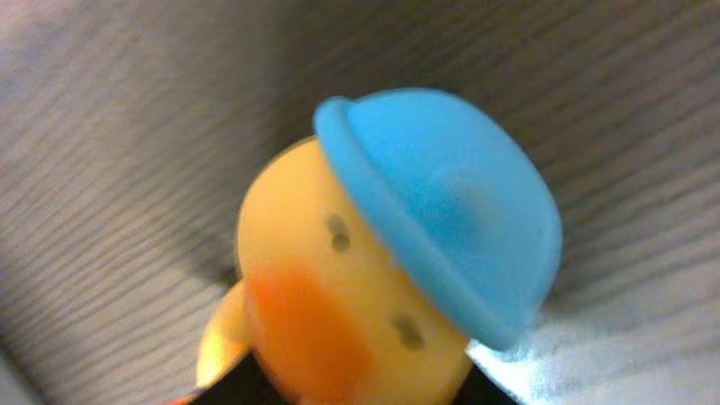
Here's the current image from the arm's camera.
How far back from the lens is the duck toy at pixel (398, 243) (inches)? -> around 2.8 in
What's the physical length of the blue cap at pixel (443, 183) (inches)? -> around 2.7 in
